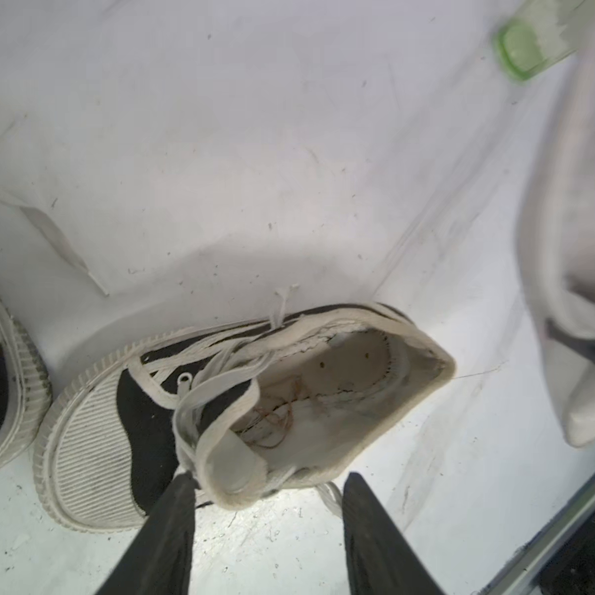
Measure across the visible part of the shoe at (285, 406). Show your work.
Physical size ≈ 22.6 cm
Opposite edges: (34, 451), (450, 378)
Size in the image = sqrt((450 - 34)^2 + (451 - 378)^2) = 422 px
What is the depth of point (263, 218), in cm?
24.8
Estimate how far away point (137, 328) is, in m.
0.22
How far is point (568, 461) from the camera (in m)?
0.33
